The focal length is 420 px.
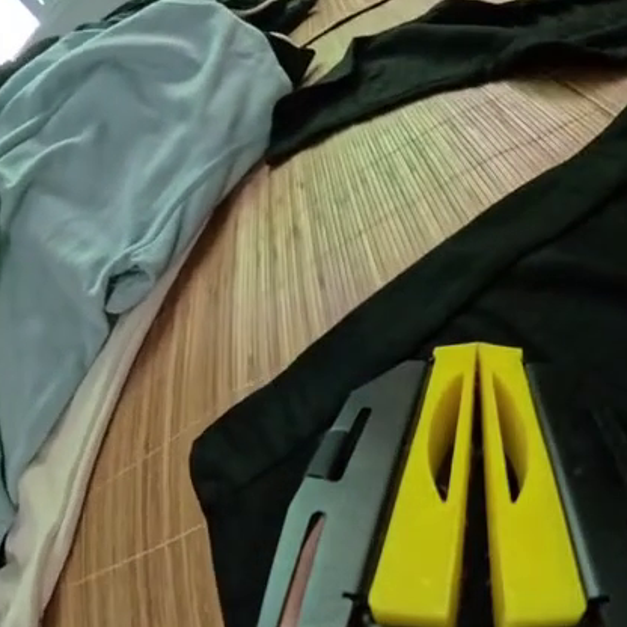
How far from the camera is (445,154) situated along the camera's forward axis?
27.7 cm

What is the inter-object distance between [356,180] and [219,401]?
7.45 inches

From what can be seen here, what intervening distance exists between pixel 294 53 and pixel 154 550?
1.872 ft

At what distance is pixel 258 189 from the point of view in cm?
42.9

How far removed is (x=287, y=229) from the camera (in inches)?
13.79

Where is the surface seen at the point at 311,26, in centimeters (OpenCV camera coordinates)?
(-4.4, -51.5, 70.0)

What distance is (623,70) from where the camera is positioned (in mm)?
224

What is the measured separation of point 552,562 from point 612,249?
155 mm

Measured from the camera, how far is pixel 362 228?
0.29 metres

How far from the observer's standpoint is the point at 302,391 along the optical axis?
9.09 inches

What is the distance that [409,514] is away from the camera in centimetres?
7.1

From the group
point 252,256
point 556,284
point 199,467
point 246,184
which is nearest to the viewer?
point 556,284

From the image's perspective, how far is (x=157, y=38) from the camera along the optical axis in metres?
0.50

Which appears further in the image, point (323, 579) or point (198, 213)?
point (198, 213)

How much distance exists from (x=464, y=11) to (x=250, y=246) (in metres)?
0.31

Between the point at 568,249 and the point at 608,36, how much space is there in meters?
0.23

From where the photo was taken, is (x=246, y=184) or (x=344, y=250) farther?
(x=246, y=184)

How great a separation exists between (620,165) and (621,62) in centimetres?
13.8

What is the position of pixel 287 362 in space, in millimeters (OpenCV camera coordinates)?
(-16, 29, 261)

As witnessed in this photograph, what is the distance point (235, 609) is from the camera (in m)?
0.19

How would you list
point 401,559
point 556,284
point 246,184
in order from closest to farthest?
point 401,559, point 556,284, point 246,184

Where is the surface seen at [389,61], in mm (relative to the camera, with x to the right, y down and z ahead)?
(63, -276, 422)

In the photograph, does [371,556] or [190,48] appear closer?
[371,556]
